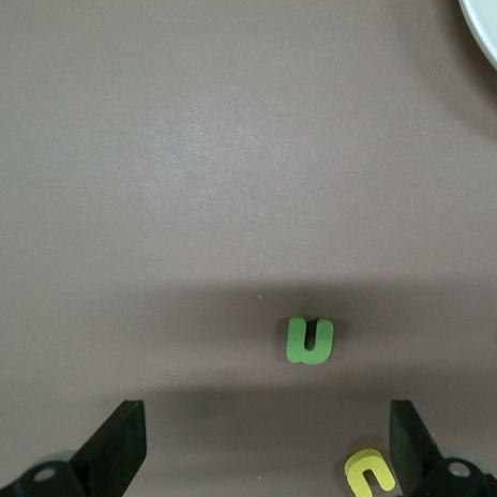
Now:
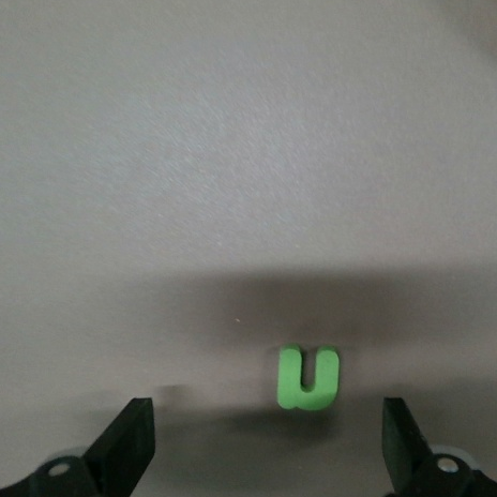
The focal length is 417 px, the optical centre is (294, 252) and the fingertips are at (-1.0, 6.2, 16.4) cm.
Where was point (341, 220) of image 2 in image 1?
[339, 225]
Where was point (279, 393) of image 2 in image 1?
[287, 351]
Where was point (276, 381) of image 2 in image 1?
[285, 342]
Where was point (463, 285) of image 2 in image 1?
[427, 279]
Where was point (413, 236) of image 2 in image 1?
[392, 240]
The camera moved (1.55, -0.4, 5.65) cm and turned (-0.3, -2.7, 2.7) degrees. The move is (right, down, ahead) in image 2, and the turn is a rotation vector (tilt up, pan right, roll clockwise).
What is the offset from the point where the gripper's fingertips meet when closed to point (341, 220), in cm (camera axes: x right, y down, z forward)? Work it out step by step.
Match in image 1: (339, 225)
Lens distortion: small
Corrected for the turn = (339, 225) rotated by (0.3, 2.7, -2.7) degrees = (358, 220)
Disparity in x = 358 - 341 = 17 px
Pixels from centre = 358 - 294 = 64 px
Depth = (focal length × move right - pixels from centre × move ahead) / disparity = (417 × 1.55 - 64 × 5.65) / 17 = (646.35 - 361.6) / 17 = 284.75 / 17 = 16.8 cm
Right of the camera = (x - centre x) × depth / focal length = (341 - 294) × 16.8 / 417 = 1.9 cm
Down from the camera = (y - centre y) × depth / focal length = (220 - 252) × 16.8 / 417 = -1.3 cm
From the fingertips = (right, down, depth) - fingertips = (1.9, -1.3, 16.8) - (-1.0, 6.2, 16.4) = (2.9, -7.5, 0.4) cm
Between the fingers? no
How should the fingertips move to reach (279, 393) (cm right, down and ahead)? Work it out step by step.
Match in image 1: (287, 351)
Lens distortion: small
Corrected for the turn = (287, 351) rotated by (0.3, 2.7, -2.7) degrees = (311, 349)
Disparity in y = 349 - 393 = -44 px
Pixels from centre = 349 - 252 = 97 px
Depth = (focal length × move down - pixels from centre × move ahead) / disparity = (417 × (-0.4) - 97 × 5.65) / (-44) = (-166.8 - 548.05) / (-44) = -714.85 / (-44) = 16.2 cm
Right of the camera = (x - centre x) × depth / focal length = (279 - 294) × 16.2 / 417 = -0.6 cm
Down from the camera = (y - centre y) × depth / focal length = (393 - 252) × 16.2 / 417 = 5.5 cm
From the fingertips = (right, down, depth) - fingertips = (-0.6, 5.5, 16.2) - (-1.0, 6.2, 16.4) = (0.4, -0.7, -0.2) cm
Between the fingers? yes
